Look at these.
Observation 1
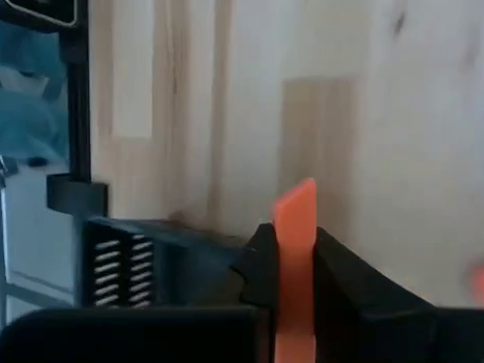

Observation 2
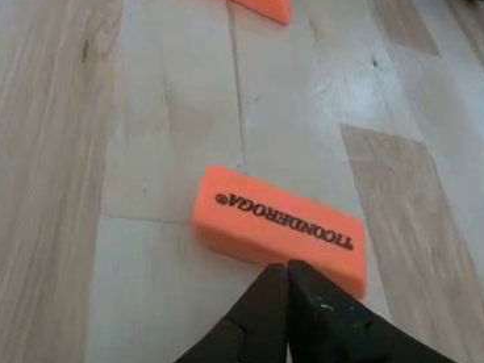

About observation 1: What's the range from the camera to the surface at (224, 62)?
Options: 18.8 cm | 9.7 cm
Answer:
18.8 cm
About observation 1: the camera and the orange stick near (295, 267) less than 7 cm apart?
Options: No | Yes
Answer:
No
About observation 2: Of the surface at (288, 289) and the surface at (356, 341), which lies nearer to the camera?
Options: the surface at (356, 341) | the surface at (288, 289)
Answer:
the surface at (356, 341)
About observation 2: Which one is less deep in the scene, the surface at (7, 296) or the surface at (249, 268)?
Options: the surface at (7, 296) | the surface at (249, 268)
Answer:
the surface at (7, 296)
